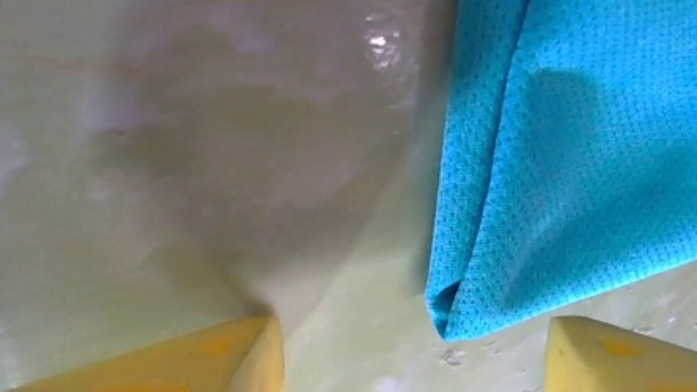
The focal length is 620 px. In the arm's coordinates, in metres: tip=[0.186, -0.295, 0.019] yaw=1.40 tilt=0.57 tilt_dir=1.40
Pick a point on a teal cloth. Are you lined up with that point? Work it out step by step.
Teal cloth: pixel (680, 76)
Where the gripper would land: (388, 278)
Gap right in the picture ≈ 0.047 m
Gap up in the picture ≈ 0.030 m
Picture right, in the arm's axes = (cos(yaw), sin(yaw)) = (cos(1.40), sin(1.40)) = (0.170, 0.985)
Picture up, in the arm's axes = (-sin(yaw), cos(yaw)) = (-0.985, 0.170)
Move = gap right · picture right + gap up · picture up = 0.047 · (0.170, 0.985) + 0.030 · (-0.985, 0.170) = (-0.022, 0.051) m
Goal = tip + move = (0.186, -0.295) + (-0.022, 0.051) = (0.164, -0.244) m
Distance to move = √((-0.022)² + 0.051²) = 0.056 m
Lined up (within 0.02 m)? 0.056 ≥ 0.02, so no
